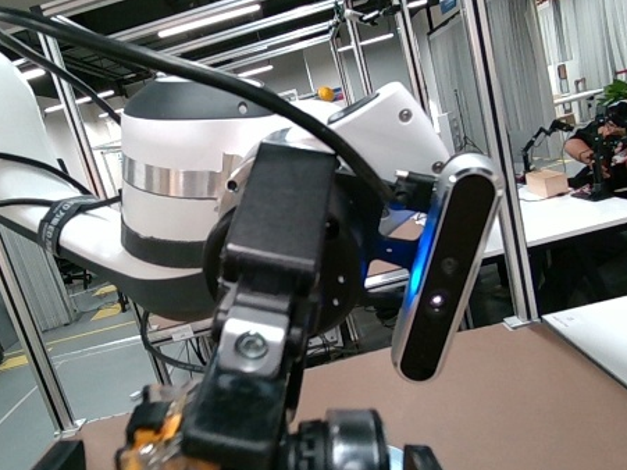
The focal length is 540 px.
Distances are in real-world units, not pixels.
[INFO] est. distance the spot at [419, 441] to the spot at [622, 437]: 30.3 centimetres
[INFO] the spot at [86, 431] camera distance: 123.3 centimetres
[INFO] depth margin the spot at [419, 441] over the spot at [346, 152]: 65.4 centimetres
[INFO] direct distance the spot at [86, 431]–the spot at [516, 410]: 95.5 centimetres
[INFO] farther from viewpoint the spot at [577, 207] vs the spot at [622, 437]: the spot at [577, 207]
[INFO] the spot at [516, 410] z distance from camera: 93.5 centimetres
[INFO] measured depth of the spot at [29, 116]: 43.1 centimetres
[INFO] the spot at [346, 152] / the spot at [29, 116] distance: 30.9 centimetres
